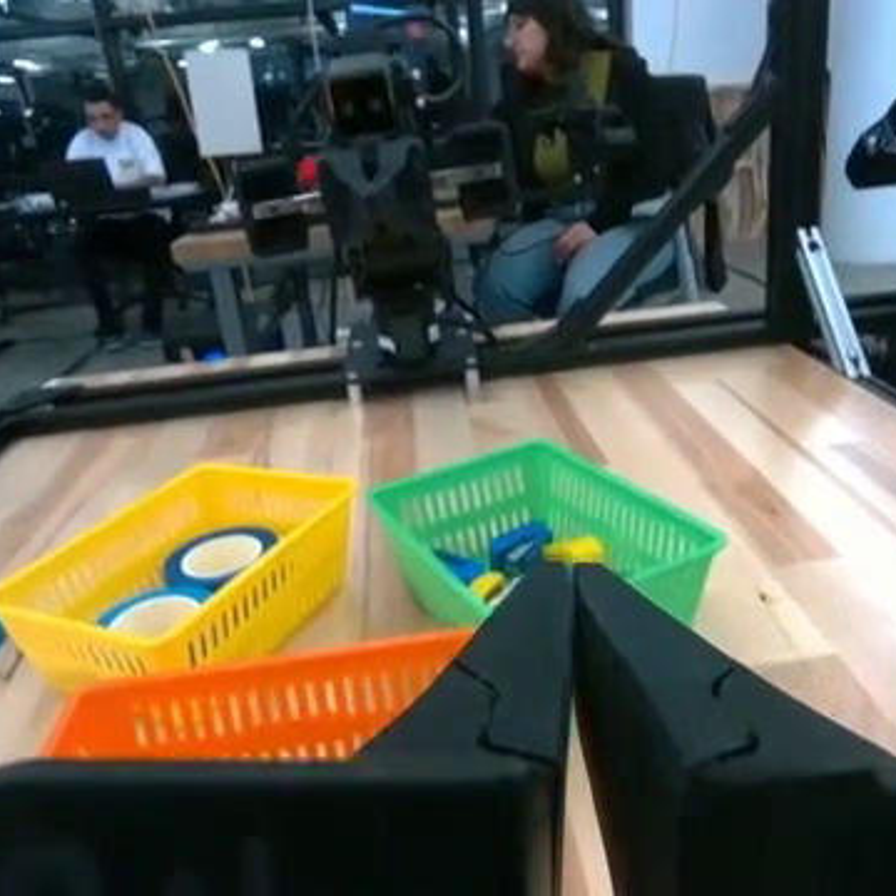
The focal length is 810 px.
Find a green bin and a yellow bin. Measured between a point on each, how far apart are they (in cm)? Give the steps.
Green bin: at (456, 506), depth ≈ 44.2 cm
Yellow bin: at (98, 571), depth ≈ 40.6 cm
Difference in the image plane ≈ 18.2 cm
Depth difference = 44.2 − 40.6 = 3.6 cm
Total distance = √(difference in the image plane² + depth difference²) = √(18.2² + 3.6²) = 18.6 cm
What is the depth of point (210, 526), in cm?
46.8
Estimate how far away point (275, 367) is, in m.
0.782
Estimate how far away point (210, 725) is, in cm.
29.4
